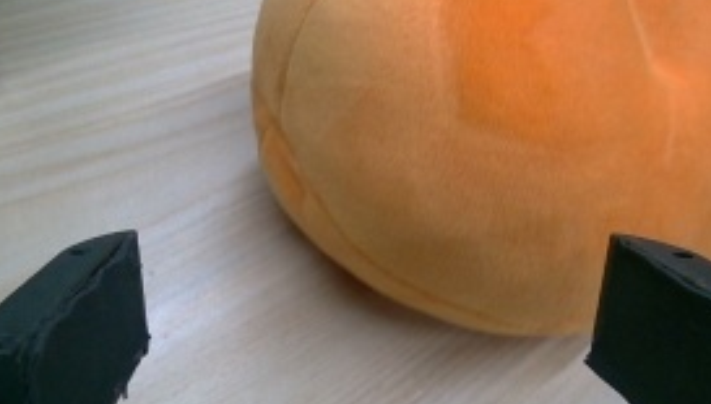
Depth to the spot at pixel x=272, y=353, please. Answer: Approximately 14.3 centimetres
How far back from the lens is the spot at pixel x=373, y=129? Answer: Approximately 12.8 centimetres
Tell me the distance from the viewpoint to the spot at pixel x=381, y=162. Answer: Approximately 12.8 centimetres
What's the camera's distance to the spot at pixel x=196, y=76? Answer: Approximately 20.5 centimetres
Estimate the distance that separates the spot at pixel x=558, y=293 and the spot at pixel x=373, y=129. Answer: Approximately 5.6 centimetres
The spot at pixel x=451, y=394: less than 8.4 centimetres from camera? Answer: No
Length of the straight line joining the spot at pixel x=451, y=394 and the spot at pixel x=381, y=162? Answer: Approximately 6.6 centimetres
